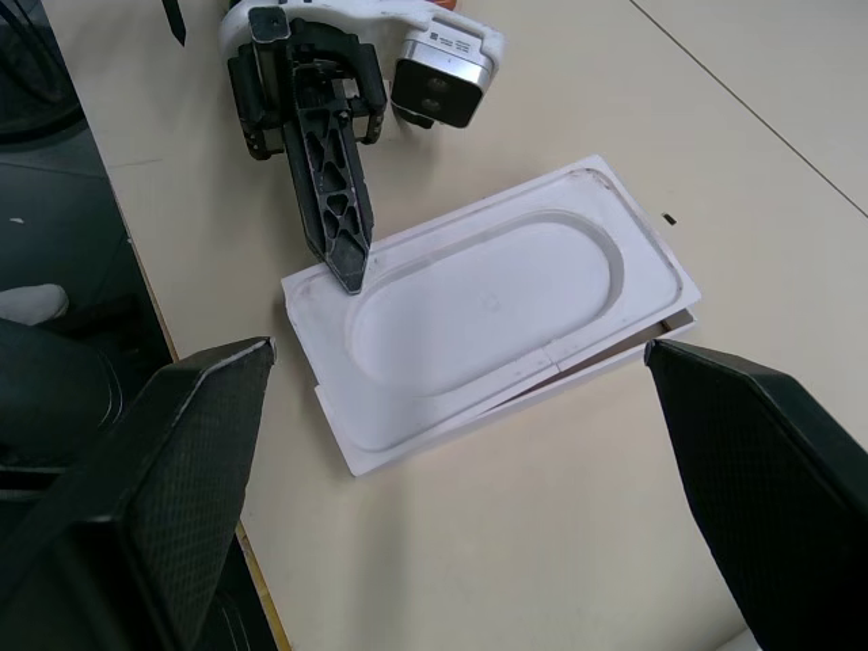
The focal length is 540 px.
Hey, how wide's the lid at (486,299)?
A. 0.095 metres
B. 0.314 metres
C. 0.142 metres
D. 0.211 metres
A

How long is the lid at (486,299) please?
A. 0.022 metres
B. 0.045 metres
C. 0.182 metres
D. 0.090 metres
C

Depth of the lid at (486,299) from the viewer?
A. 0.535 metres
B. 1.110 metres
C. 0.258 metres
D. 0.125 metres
C

